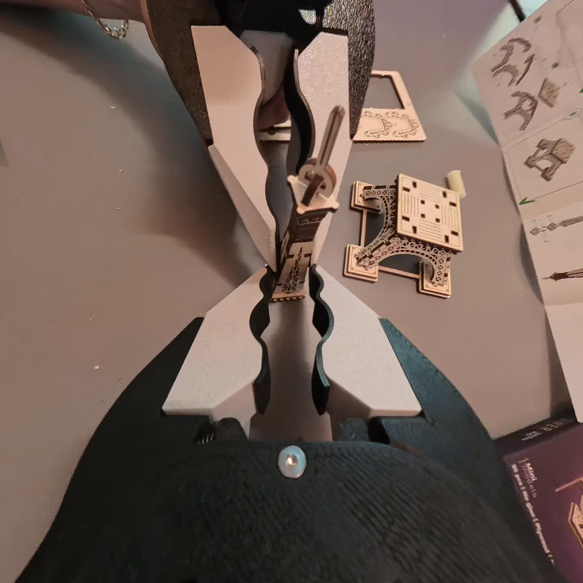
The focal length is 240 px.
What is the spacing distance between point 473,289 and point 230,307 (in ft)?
0.639

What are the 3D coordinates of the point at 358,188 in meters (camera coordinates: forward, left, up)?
(0.196, -0.053, 0.082)

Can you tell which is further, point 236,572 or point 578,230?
point 578,230

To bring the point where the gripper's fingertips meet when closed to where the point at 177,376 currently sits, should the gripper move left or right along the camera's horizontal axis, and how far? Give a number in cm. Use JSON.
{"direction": "left", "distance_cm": 3.3}

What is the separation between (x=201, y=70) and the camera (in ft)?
0.323

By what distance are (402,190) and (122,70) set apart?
24.1 centimetres

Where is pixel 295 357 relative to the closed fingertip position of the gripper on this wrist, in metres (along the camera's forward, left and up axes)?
(0.003, -0.003, -0.057)

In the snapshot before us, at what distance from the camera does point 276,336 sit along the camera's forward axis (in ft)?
0.515

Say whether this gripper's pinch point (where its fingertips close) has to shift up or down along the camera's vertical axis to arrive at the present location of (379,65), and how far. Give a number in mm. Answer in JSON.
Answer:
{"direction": "up", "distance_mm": 226}

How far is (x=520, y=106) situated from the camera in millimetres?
233

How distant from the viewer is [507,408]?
6.64 inches

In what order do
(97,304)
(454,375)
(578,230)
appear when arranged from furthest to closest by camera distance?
1. (578,230)
2. (454,375)
3. (97,304)

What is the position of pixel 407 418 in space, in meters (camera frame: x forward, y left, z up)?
(0.062, -0.029, -0.032)

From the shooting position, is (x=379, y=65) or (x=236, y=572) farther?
(x=379, y=65)

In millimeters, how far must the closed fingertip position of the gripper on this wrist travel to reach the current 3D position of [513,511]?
127

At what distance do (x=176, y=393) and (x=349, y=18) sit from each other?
6.40 inches

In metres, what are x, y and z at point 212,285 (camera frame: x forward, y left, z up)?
(0.160, 0.051, 0.004)

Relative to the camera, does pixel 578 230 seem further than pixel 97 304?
Yes

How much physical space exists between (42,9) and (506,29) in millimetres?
526

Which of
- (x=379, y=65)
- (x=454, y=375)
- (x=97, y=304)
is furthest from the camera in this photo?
(x=379, y=65)

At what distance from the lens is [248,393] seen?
6.9 centimetres

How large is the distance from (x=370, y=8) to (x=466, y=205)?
173 millimetres

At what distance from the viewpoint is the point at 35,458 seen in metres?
0.119

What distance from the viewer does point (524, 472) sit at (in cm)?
13.9

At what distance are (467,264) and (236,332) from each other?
20.3cm

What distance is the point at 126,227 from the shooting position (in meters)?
0.161

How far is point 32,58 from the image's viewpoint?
18.7 centimetres
